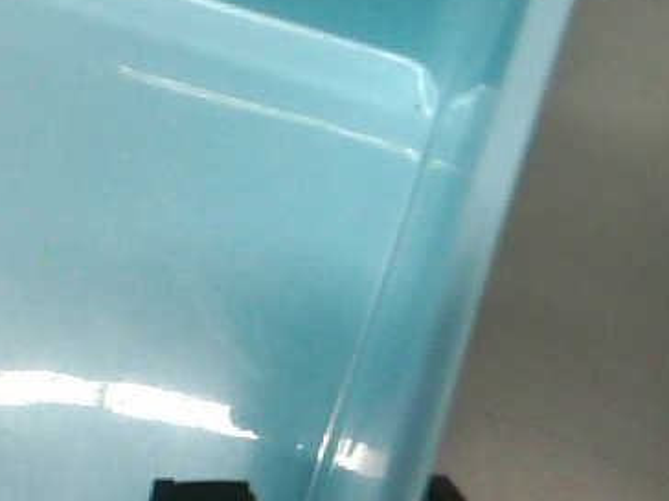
The scene depth at the spot at pixel [311, 85] is 203 millimetres.
The range from the camera to the spot at pixel [89, 142] is 190 millimetres.
The picture puts the spot at pixel [317, 10] at a depth of 199 millimetres.
The range from the camera to the spot at pixel [326, 360] is 191 millimetres.
The direct distance between the spot at pixel [317, 10] and the spot at pixel [89, 142] works out to 56 millimetres.
The scene depth at the spot at pixel [46, 278] is 178 millimetres.
The vector from the spot at pixel [311, 85] to the spot at pixel [449, 239] has a length of 67 millimetres.
